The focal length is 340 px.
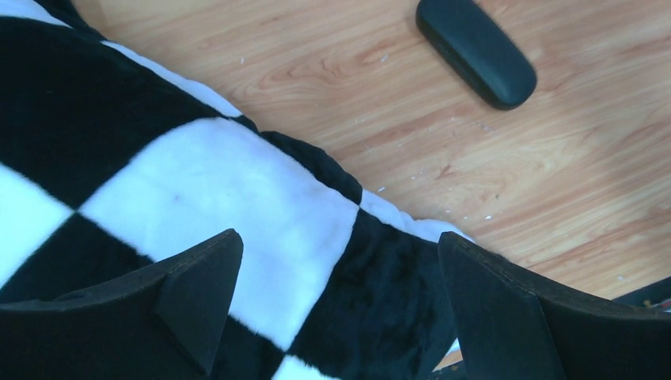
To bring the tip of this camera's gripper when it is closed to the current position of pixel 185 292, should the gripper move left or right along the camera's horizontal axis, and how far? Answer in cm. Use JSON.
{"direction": "left", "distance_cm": 4.4}

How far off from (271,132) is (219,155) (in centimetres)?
10.4

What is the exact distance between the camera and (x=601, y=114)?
39.3cm

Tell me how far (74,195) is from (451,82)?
37.0 centimetres

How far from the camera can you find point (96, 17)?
15.69 inches

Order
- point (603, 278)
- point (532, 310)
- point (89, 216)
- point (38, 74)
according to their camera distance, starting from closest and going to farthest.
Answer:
point (532, 310) < point (89, 216) < point (38, 74) < point (603, 278)

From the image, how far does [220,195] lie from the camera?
0.720 feet

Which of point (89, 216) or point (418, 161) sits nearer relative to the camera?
point (89, 216)

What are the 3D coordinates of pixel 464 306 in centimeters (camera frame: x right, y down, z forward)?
(4.3, 4.0, 11.9)

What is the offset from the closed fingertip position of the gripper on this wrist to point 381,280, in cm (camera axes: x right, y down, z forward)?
(2.9, 4.3, 9.3)

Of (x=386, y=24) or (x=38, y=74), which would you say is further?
(x=386, y=24)

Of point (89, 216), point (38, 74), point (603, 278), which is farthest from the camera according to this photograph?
point (603, 278)

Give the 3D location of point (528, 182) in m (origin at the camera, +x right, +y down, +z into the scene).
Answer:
(0.214, -0.013, 0.389)

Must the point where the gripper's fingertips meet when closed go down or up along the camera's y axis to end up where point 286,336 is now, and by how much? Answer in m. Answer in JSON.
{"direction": "down", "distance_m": 0.068}

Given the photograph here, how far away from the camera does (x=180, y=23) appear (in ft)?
1.308

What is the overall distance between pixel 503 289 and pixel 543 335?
0.72 inches

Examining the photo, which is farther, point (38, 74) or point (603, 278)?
point (603, 278)

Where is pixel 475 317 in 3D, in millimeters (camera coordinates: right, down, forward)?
(43, 40, 110)

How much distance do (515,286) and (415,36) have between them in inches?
14.84

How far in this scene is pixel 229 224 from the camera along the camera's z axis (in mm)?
214

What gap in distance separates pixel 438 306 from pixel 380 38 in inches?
11.90

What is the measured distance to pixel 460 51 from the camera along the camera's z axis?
36.2 cm

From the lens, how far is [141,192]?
0.674ft

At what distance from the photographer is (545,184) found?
38.9 centimetres

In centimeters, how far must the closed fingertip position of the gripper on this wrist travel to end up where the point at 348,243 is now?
9.9

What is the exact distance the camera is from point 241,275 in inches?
8.12

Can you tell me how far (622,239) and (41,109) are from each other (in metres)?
0.547
